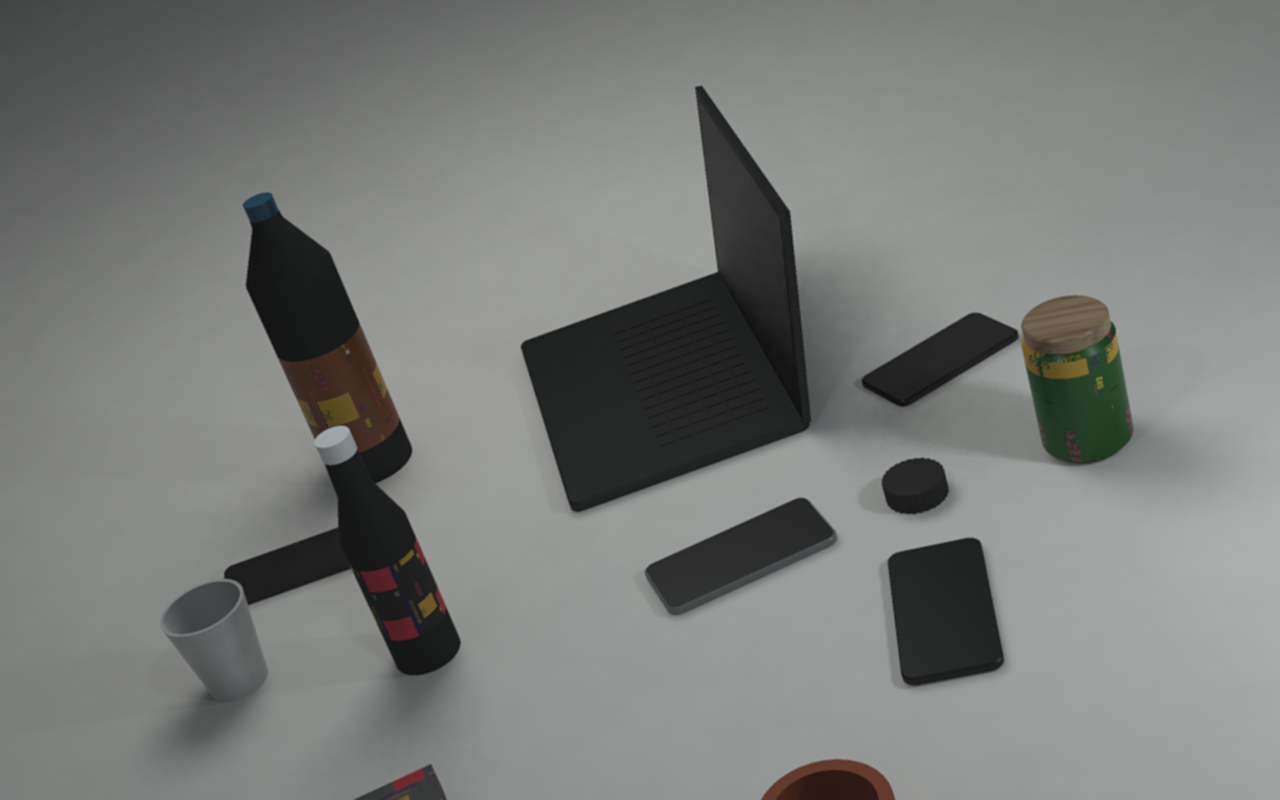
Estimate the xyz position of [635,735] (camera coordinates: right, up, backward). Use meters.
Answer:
(-0.004, -0.261, -1.438)

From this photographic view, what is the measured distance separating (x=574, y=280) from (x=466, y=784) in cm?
81.9

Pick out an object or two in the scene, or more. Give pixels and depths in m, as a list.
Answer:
- bottle (387, 562): 1.523 m
- cup (217, 638): 1.586 m

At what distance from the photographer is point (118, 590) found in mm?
1845

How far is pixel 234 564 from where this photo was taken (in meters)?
1.807

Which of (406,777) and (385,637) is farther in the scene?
(385,637)

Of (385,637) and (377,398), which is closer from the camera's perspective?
(385,637)

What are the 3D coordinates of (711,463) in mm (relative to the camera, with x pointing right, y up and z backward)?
(67, -59, -1726)

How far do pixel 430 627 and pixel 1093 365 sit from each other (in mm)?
593

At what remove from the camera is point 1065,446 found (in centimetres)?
155.8

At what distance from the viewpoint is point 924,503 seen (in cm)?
156.9

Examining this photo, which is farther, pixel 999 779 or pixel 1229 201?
pixel 1229 201

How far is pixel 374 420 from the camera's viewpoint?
1851 millimetres

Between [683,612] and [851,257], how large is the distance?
58.5 centimetres

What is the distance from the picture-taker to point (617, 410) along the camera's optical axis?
1837 mm

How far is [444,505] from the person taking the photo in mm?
1803

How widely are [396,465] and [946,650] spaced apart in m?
0.688

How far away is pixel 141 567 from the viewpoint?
6.135 feet
